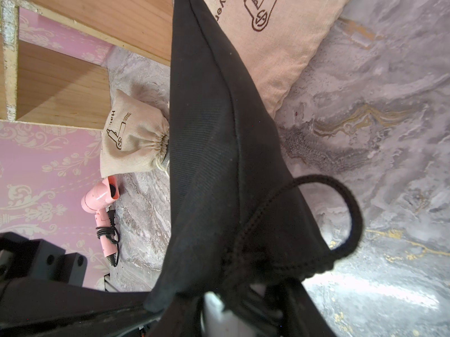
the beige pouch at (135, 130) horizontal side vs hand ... left
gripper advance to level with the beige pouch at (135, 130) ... 27.8 centimeters
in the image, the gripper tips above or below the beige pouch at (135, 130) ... below
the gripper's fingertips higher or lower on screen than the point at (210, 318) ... higher
